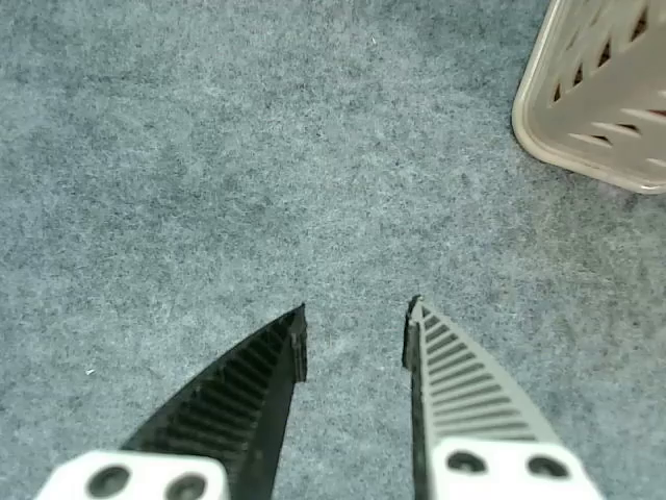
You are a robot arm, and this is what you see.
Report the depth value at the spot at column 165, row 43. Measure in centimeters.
18.8 cm
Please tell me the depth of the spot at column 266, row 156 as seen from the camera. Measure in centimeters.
18.6 cm
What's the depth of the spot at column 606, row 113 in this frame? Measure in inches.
5.1 in
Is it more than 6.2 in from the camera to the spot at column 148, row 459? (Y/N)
N
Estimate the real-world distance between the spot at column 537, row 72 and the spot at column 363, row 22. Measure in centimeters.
6.9 cm
